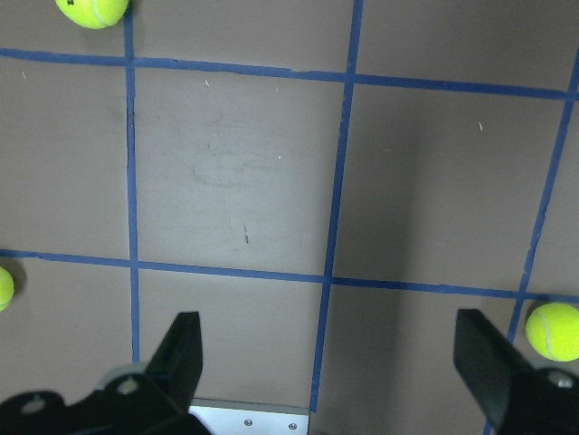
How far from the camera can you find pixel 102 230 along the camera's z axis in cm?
50.7

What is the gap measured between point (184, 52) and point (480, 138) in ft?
1.102

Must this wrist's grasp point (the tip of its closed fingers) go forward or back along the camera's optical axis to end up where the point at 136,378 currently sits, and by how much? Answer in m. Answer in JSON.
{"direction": "back", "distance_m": 0.056}

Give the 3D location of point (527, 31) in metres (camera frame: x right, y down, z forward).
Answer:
(0.239, -0.191, 0.437)

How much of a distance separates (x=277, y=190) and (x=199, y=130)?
110 mm

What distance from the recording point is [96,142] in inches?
18.85

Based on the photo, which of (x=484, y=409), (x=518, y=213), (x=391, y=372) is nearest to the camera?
(x=484, y=409)

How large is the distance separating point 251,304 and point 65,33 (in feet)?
1.205

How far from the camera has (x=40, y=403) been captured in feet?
0.303

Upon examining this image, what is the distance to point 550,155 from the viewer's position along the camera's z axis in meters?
0.471

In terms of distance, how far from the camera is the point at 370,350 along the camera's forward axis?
1.783 feet

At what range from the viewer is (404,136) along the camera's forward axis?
469 mm

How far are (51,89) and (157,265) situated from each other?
0.229 m

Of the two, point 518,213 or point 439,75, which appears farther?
point 518,213

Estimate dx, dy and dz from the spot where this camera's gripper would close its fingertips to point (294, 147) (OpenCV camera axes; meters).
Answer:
(-0.014, -0.116, 0.316)

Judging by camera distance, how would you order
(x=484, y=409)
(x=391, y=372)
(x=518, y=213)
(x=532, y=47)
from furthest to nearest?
(x=391, y=372)
(x=518, y=213)
(x=532, y=47)
(x=484, y=409)

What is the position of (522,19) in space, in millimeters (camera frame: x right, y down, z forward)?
(232, -202, 434)

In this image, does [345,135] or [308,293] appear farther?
[308,293]

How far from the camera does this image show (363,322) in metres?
0.532

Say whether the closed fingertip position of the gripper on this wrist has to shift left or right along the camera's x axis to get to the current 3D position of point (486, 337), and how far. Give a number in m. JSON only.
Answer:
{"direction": "right", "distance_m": 0.043}

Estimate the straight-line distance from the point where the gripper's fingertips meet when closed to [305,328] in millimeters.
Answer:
392

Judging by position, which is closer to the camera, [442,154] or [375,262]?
[442,154]

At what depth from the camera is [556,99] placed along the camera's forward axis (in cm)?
45.5

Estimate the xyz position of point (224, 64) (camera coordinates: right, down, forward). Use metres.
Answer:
(-0.077, -0.162, 0.453)

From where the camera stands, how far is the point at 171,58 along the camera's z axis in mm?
452

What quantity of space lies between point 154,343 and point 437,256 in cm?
37.5

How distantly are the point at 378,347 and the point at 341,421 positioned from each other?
0.406 feet
